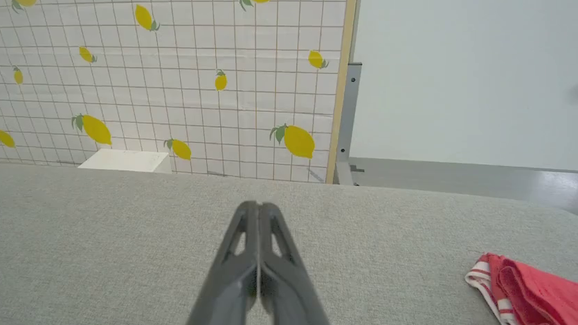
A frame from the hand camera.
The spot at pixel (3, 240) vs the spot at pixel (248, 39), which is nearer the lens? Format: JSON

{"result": "spot at pixel (3, 240)"}

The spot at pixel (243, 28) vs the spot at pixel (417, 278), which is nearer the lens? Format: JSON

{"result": "spot at pixel (417, 278)"}

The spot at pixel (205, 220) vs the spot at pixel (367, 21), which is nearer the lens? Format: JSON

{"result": "spot at pixel (205, 220)"}

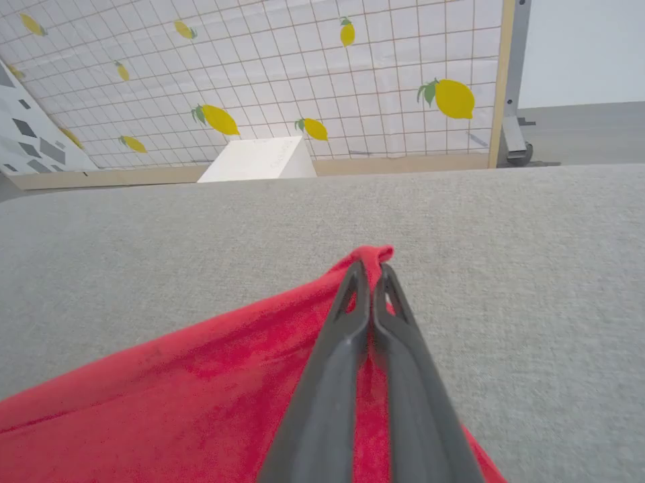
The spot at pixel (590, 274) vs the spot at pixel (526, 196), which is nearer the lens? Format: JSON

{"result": "spot at pixel (590, 274)"}

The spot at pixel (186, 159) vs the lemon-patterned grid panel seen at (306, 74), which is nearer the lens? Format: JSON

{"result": "lemon-patterned grid panel seen at (306, 74)"}

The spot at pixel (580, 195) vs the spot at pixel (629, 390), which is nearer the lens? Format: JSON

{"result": "spot at pixel (629, 390)"}

